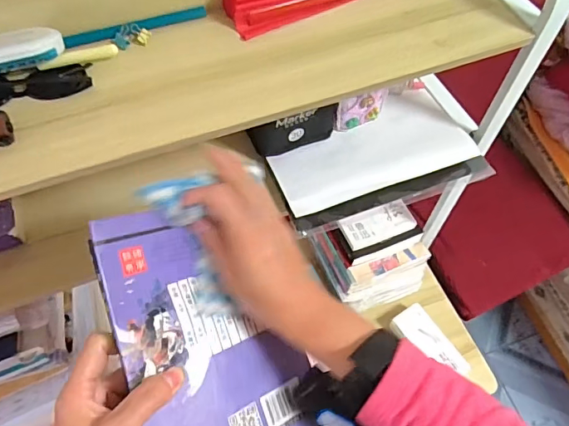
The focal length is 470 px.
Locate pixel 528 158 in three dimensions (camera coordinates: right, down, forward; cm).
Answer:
(64.8, -14.7, 123.6)

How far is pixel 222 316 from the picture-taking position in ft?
1.212

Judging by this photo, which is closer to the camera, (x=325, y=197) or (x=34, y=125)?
(x=34, y=125)

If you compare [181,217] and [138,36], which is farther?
[138,36]

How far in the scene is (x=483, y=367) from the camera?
962mm

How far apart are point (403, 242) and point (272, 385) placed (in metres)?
0.696

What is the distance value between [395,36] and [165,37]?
0.269 meters

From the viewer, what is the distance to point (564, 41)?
3.446ft

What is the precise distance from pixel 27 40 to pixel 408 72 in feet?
1.331

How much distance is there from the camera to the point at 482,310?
3.445 ft

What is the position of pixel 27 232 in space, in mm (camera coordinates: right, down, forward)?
(-351, 26, 640)

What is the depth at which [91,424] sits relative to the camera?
12.13 inches

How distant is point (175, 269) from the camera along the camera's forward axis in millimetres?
361

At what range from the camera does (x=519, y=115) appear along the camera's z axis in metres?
1.251

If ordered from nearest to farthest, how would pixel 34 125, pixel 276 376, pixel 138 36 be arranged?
pixel 276 376 → pixel 34 125 → pixel 138 36

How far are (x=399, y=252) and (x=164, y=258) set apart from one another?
0.719m

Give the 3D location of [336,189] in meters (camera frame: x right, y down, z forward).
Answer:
(0.072, -0.033, 0.652)

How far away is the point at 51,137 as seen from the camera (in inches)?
17.73

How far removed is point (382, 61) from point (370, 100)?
158 mm

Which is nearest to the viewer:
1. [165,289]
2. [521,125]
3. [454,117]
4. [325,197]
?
[165,289]

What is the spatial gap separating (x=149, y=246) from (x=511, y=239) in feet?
3.199

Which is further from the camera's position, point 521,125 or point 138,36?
point 521,125

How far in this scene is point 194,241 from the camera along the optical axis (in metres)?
0.372
